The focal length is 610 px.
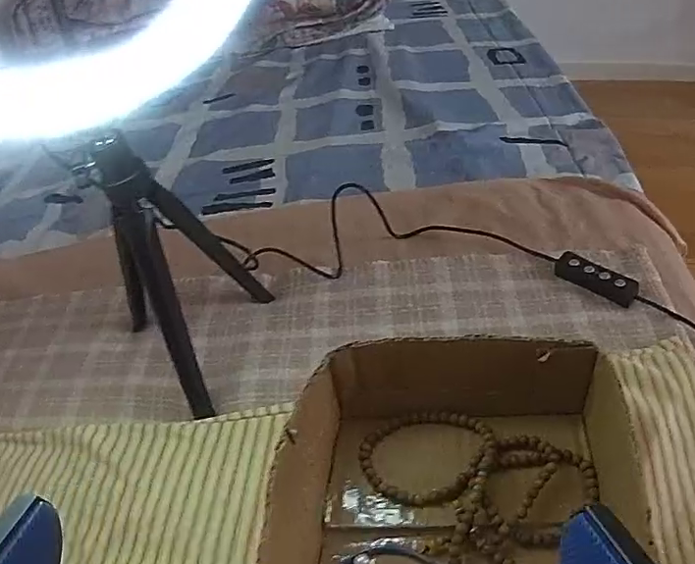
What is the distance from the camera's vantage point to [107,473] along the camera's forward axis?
369 millimetres

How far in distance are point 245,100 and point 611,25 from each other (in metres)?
1.155

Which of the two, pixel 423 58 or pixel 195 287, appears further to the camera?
pixel 423 58

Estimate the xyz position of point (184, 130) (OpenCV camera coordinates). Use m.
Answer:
(-0.235, -0.223, 0.839)

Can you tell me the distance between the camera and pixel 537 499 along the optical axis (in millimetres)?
309

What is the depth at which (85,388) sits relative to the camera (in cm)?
43.9

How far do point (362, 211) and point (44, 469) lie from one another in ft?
1.180

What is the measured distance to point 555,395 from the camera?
0.344m

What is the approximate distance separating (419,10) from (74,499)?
1.158 m

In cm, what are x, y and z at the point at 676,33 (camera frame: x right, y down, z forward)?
(95.6, -72.7, 145.4)

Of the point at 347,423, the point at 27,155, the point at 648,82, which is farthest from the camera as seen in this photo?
the point at 648,82

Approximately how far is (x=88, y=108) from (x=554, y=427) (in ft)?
1.081

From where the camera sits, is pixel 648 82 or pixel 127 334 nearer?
pixel 127 334

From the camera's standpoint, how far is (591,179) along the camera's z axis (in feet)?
1.851

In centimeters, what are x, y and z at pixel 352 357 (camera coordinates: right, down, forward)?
(0.3, 4.4, 34.7)

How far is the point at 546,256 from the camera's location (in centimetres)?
47.9

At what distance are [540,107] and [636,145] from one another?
0.657 metres

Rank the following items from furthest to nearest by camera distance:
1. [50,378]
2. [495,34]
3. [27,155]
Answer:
[495,34], [27,155], [50,378]

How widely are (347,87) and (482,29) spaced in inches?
13.89

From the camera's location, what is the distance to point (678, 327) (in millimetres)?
401

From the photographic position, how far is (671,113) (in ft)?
4.501

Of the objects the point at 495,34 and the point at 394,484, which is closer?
the point at 394,484

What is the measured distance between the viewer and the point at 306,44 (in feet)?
3.510
